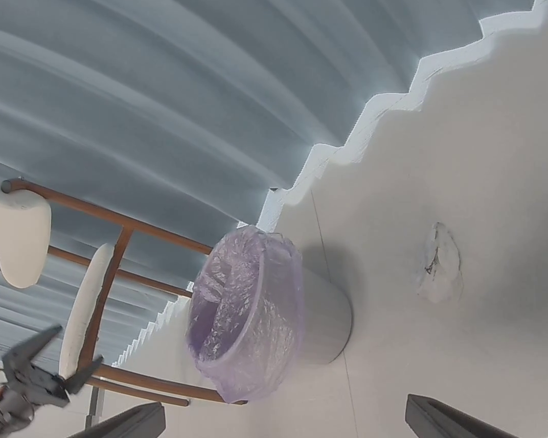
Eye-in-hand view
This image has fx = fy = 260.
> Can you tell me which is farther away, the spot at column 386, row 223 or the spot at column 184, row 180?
The spot at column 184, row 180
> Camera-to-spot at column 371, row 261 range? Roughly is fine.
49 centimetres
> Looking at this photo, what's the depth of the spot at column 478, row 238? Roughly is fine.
35 centimetres
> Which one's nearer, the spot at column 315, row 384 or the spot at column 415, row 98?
The spot at column 315, row 384
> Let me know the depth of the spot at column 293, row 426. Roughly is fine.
43 centimetres
